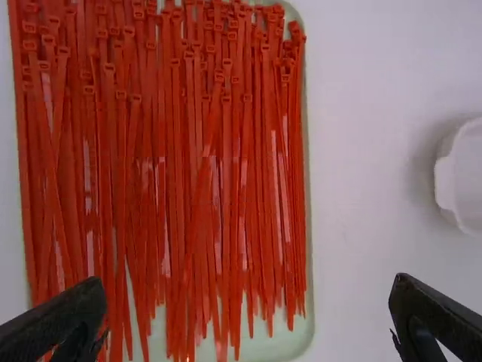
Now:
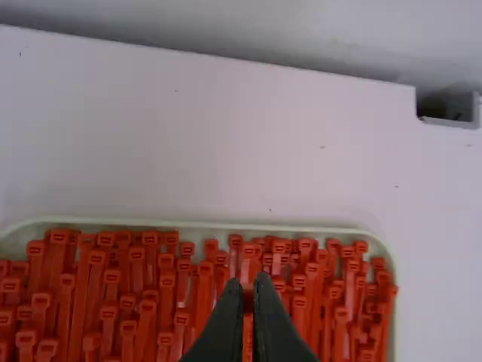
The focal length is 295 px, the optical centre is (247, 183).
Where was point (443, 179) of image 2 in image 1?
out of view
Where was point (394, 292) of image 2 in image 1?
[303, 39]
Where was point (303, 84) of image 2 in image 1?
out of view
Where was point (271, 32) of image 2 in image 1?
out of view
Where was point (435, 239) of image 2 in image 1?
[337, 17]
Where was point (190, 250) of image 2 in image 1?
[155, 1]
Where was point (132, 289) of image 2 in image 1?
[117, 23]
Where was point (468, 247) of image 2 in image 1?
[362, 26]
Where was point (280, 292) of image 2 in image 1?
[221, 32]
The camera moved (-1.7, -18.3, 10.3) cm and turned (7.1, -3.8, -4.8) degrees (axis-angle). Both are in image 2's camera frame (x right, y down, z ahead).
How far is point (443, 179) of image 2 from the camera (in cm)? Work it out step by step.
In image 1: out of view, so can't triangulate
Depth ≈ 24.9 cm
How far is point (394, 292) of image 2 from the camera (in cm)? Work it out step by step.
In image 1: (303, 39)
Lens distortion: small
Corrected for the turn = (303, 39) rotated by (-7.1, 3.8, 4.8) degrees = (330, 86)
Disparity in y = 86 - 292 = -206 px
Pixels from centre = 86 - 183 = -97 px
Depth = (focal length * move down - pixels from centre * move ahead) / disparity = (295 * (-18.3) - (-97) * 10.3) / (-206) = (-5398.5 - (-999.1)) / (-206) = -4399.4 / (-206) = 21.4 cm
